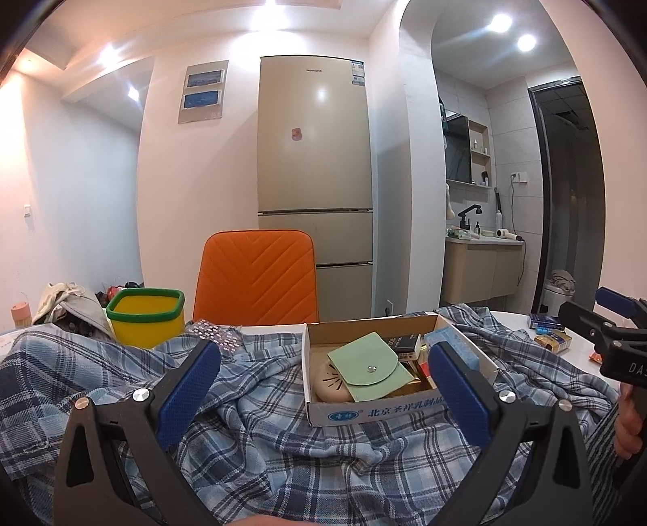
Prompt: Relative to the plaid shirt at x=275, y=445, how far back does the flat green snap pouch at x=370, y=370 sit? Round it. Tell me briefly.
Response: About 8 centimeters.

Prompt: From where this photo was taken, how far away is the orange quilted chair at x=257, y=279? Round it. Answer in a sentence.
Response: It's 67 centimeters away.

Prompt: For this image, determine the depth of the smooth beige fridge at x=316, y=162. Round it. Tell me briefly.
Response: Estimated at 102 centimeters.

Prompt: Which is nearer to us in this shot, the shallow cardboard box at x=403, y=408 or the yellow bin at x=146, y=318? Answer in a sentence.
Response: It's the shallow cardboard box.

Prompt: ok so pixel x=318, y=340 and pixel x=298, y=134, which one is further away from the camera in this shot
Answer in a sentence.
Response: Pixel x=298, y=134 is further.

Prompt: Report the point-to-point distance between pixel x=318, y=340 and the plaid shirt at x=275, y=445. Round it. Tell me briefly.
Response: Around 22 centimeters, point to point.

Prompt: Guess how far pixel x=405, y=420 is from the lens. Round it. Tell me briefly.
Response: Around 22 centimeters.

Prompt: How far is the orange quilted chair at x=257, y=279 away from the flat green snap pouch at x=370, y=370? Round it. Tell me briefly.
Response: 48 centimeters or so.

